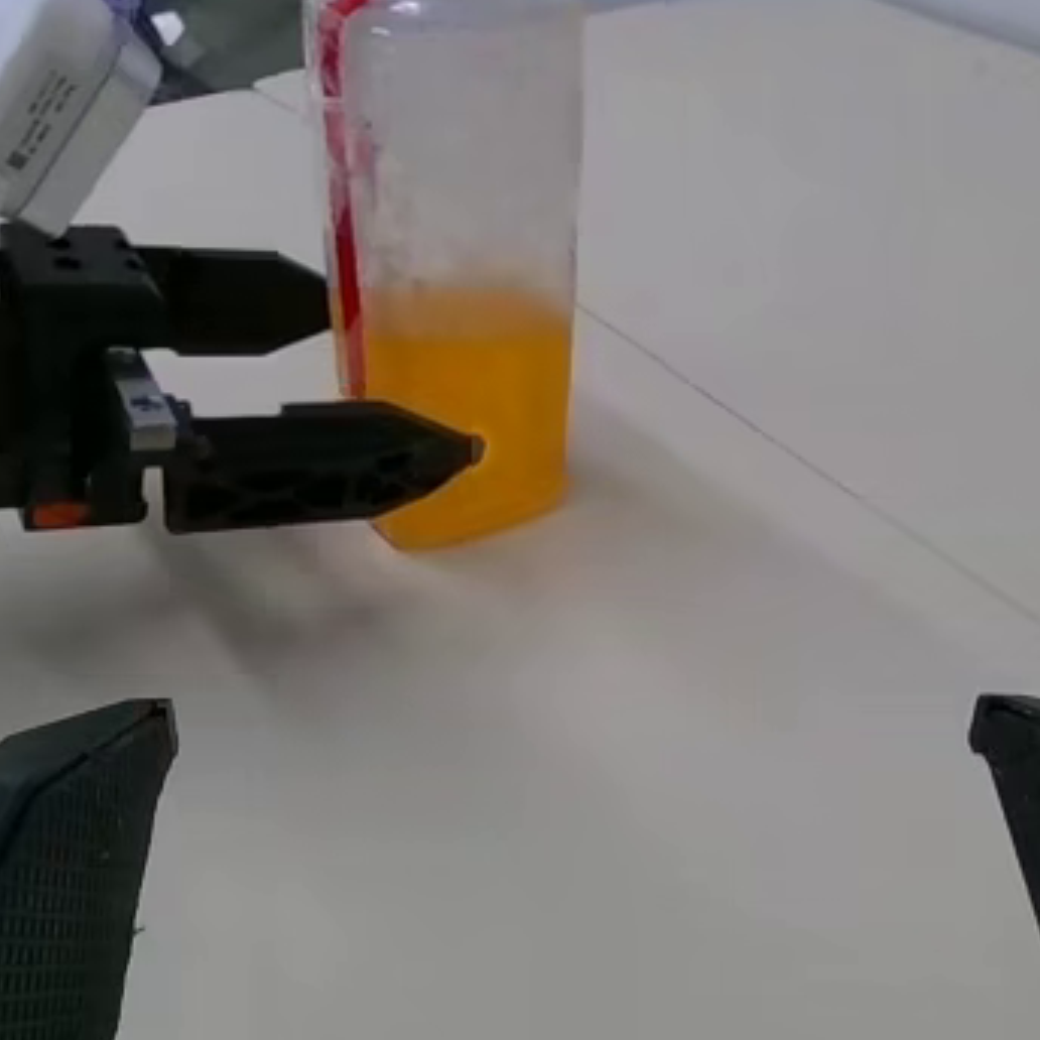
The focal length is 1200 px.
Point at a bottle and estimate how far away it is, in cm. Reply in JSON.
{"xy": [448, 58], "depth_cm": 24.8}
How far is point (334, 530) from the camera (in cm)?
33.0
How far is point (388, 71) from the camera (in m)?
0.245
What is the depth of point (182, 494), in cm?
25.2
